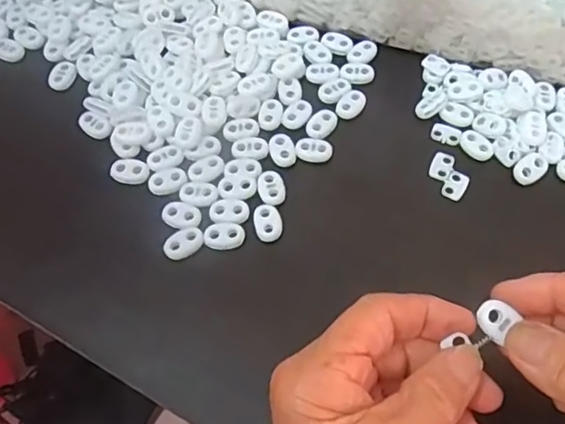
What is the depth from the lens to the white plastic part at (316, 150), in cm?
34.9
